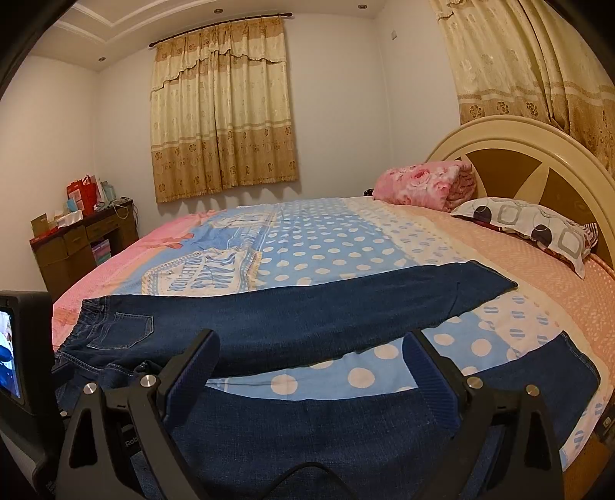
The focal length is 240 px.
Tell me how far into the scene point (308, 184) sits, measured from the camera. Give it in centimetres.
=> 220.2 centimetres.
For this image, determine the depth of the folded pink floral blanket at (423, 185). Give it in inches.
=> 41.0 inches.
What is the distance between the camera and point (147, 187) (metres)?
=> 1.965 metres.
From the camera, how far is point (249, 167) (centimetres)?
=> 201.8 centimetres.
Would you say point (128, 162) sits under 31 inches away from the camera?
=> No.
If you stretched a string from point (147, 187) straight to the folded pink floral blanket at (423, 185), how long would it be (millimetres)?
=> 2503 millimetres.
